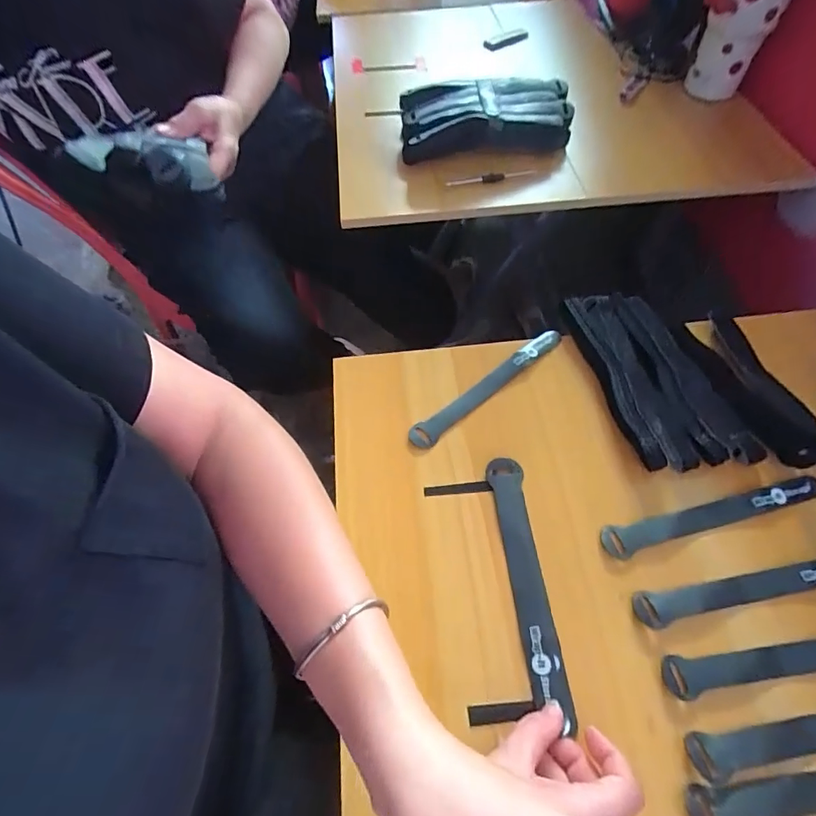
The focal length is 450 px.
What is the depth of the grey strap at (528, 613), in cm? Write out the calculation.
Endpoints: (505, 459), (566, 735)
Real size ~ 22.2 cm
Apparent size = sqrt((566 - 505)**2 + (735 - 459)**2) = 283 px
Depth = focal length * real size / apparent size = 450 * 22.2 / 283 = 35.3 cm
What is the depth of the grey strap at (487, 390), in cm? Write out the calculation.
Endpoints: (412, 445), (553, 330)
Real size ~ 17.8 cm
Apparent size = sqrt((553 - 412)**2 + (445 - 330)**2) = 182 px
Depth = focal length * real size / apparent size = 450 * 17.8 / 182 = 44.0 cm
